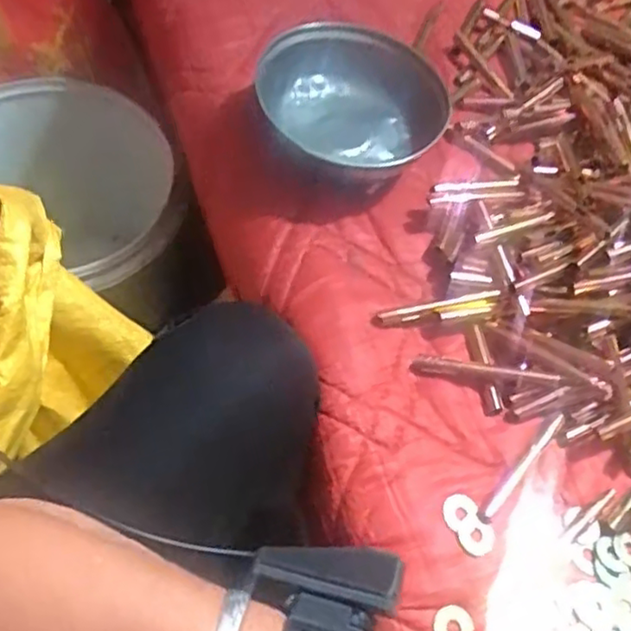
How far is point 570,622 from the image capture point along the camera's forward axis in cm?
36.0

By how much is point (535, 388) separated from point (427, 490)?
0.100 metres

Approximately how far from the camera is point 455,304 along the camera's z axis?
1.462 feet

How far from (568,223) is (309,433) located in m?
0.232

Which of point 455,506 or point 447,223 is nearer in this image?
point 455,506

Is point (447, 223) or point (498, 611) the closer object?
point (498, 611)

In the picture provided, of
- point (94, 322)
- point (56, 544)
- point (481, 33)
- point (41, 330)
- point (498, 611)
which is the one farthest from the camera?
point (481, 33)

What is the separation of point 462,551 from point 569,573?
64mm

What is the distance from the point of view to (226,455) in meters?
0.396

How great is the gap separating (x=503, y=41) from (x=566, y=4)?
0.096 meters

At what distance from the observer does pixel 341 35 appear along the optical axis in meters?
0.515

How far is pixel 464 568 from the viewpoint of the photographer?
1.208ft

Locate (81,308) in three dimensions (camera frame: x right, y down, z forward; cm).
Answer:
(-17.9, -0.6, 50.9)

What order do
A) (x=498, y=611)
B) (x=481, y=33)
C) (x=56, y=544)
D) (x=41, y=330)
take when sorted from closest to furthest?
(x=56, y=544)
(x=498, y=611)
(x=41, y=330)
(x=481, y=33)

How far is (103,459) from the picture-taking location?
14.88 inches

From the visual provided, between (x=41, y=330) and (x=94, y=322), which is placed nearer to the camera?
(x=41, y=330)

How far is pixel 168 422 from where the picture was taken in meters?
0.385

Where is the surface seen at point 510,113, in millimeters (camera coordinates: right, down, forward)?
(157, -162, 531)

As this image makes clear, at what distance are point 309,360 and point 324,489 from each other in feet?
0.257

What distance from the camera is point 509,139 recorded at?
54.2 centimetres

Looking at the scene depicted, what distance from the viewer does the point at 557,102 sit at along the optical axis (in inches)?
21.26

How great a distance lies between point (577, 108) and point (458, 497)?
0.340m

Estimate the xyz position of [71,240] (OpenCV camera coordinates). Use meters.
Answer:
(-0.319, -0.098, 0.873)
